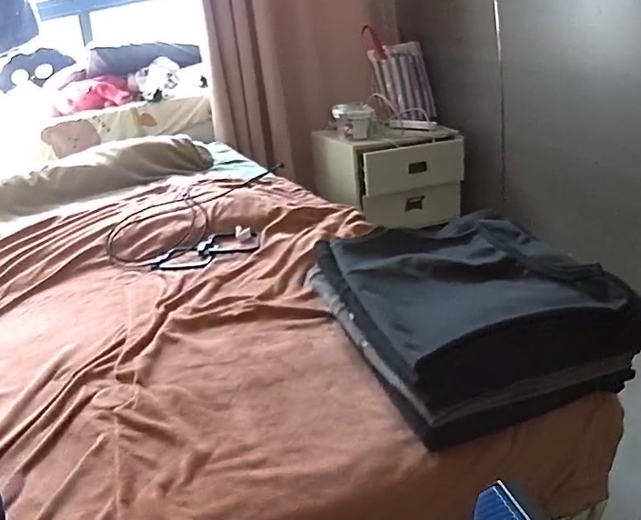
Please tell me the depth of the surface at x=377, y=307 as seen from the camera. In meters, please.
around 0.448 m
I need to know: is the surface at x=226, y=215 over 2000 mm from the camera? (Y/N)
N
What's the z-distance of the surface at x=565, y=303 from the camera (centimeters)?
around 40.0 cm
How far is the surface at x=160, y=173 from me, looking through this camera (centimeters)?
around 116.4 cm
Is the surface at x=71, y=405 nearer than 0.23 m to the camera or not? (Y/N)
N
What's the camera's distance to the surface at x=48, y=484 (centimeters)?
around 34.7 cm
